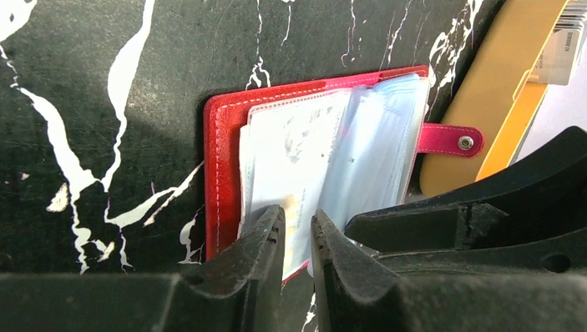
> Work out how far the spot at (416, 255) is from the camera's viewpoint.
15.6 centimeters
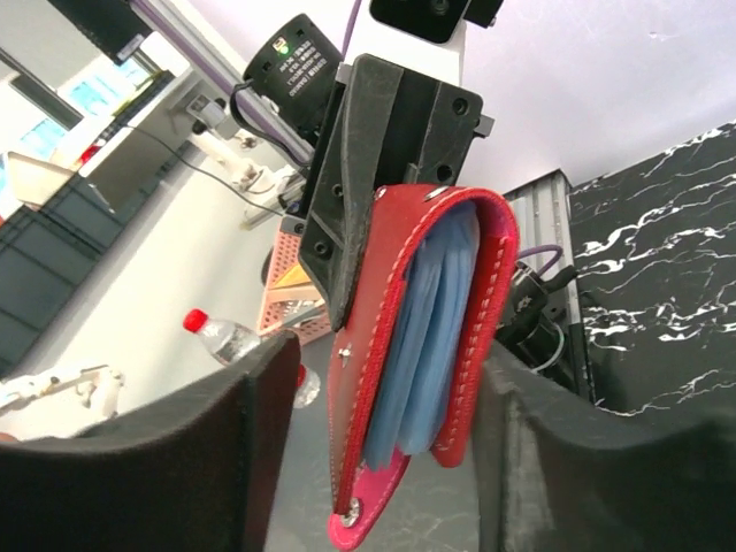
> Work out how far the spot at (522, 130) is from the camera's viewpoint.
67.8 centimeters
